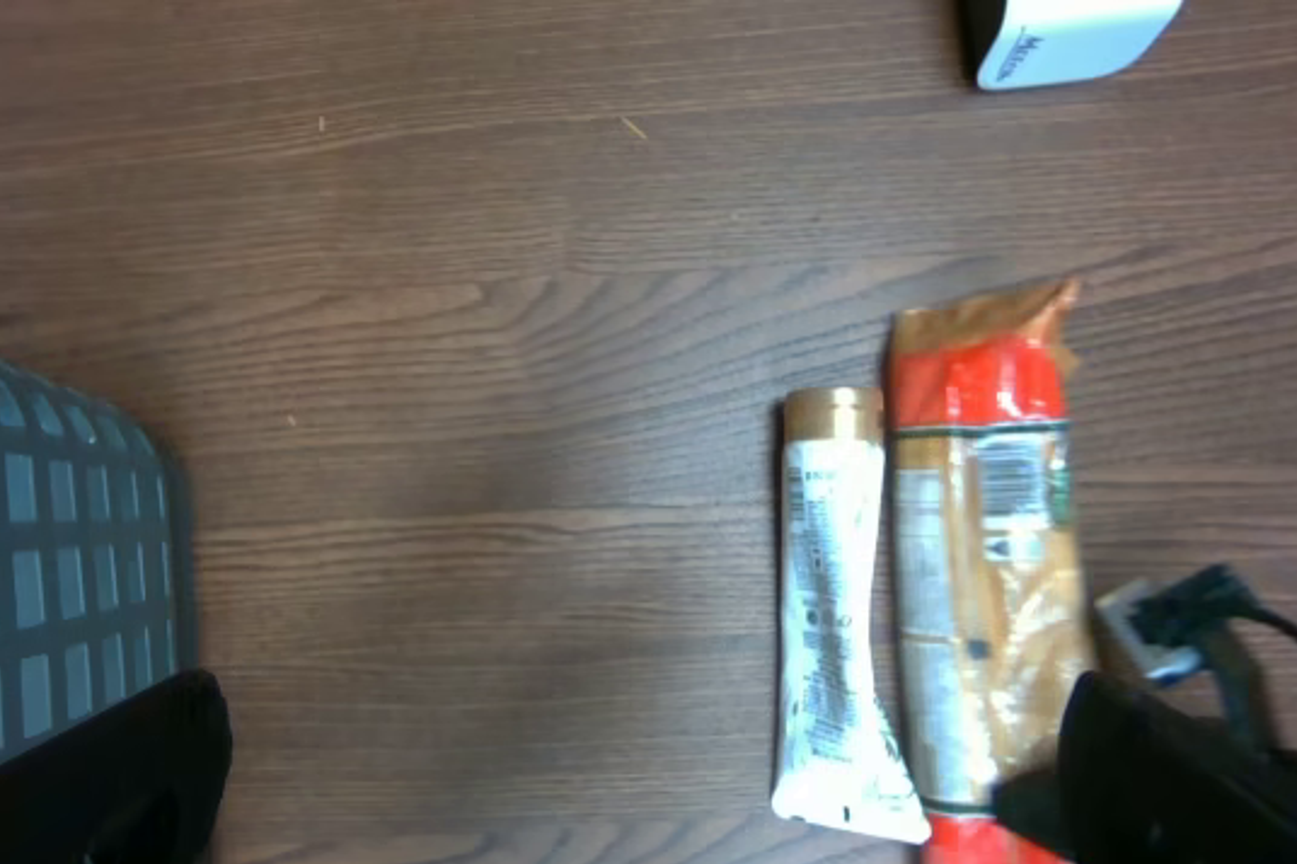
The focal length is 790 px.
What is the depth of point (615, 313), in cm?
42.3
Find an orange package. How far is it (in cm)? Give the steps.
Location: (993, 594)
Opposite edges: (896, 582), (1079, 575)
Apparent size = √((1079 - 896)² + (582 - 575)²) = 183 px
True size ≈ 8.3 cm
Depth = focal length · true size / apparent size = 790 · 8.3 / 183 = 35.8 cm
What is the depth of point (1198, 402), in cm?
41.5
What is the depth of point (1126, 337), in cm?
41.9
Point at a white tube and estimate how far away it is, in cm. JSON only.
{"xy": [840, 778], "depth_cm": 36.3}
